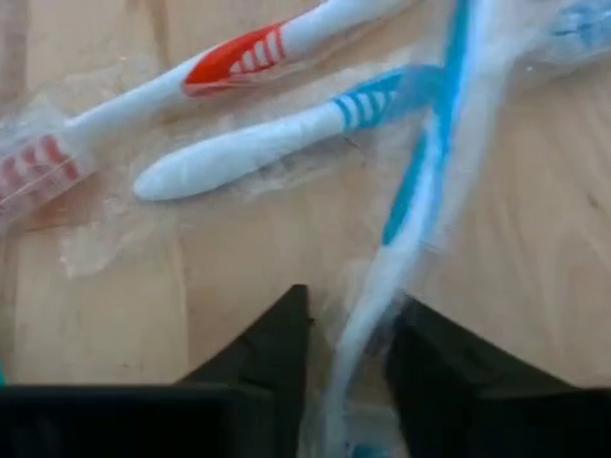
* **depth to the wrapped blue toothbrush at x=420, y=178:** 9.9 cm
* **depth to the surface at x=502, y=204:** 10.4 cm
* **depth to the surface at x=73, y=159:** 10.7 cm
* **depth to the surface at x=73, y=122:** 10.7 cm
* **depth to the surface at x=415, y=139:** 10.6 cm
* **depth to the surface at x=136, y=80:** 11.6 cm
* **measured depth of the surface at x=344, y=214:** 10.4 cm
* **the surface at x=382, y=341 camera range:** 9.4 cm
